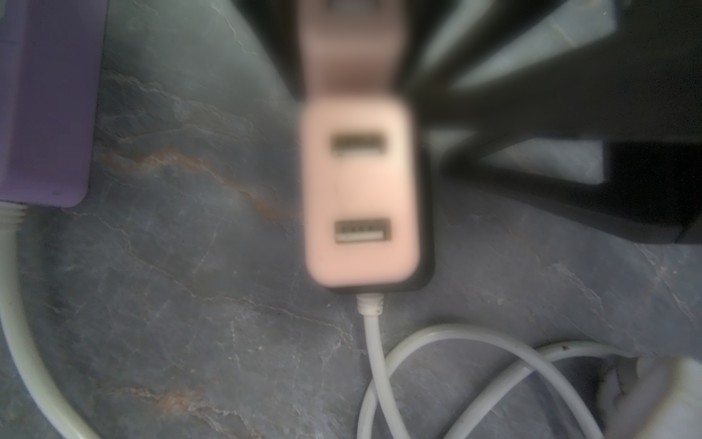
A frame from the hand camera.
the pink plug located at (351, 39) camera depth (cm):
5.7
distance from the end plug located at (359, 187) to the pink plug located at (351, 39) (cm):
3.2
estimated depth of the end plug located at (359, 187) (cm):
5.5
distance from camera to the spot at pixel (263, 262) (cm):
12.7
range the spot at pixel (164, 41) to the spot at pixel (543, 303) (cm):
24.2
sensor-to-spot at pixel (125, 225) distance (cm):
12.4
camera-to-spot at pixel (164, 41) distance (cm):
12.9
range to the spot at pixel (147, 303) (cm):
12.3
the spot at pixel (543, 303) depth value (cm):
13.6
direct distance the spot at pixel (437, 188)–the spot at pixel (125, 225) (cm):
16.2
